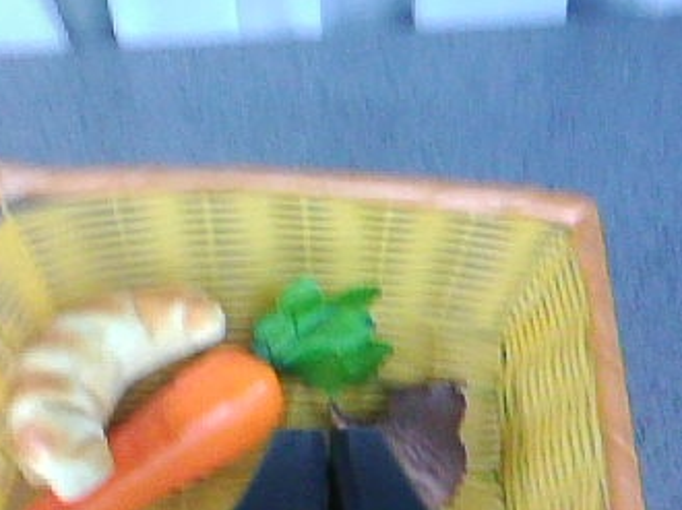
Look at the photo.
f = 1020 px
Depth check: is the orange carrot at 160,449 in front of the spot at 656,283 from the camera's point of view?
Yes.
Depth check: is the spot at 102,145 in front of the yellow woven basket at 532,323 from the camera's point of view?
No.
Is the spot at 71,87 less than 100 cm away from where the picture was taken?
Yes.
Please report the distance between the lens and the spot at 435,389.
44 cm.
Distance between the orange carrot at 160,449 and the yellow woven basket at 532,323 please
18 cm.
